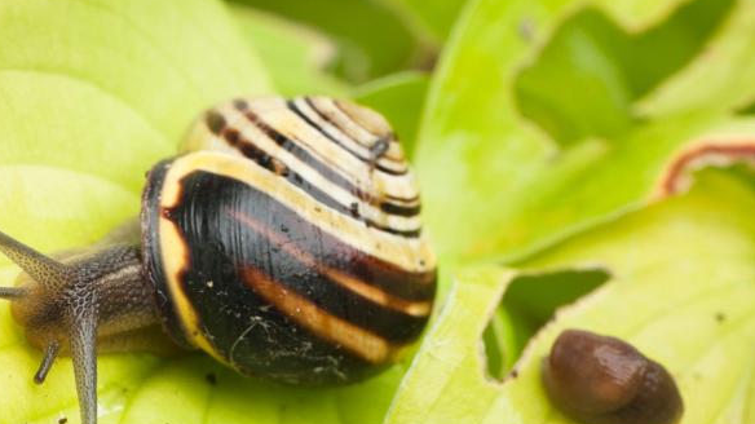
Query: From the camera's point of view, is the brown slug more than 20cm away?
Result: no
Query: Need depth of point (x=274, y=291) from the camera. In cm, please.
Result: 10.3cm
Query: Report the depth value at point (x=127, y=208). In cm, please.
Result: 11.0cm
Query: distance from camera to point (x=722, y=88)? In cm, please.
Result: 12.8cm
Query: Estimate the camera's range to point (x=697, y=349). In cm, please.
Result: 11.4cm
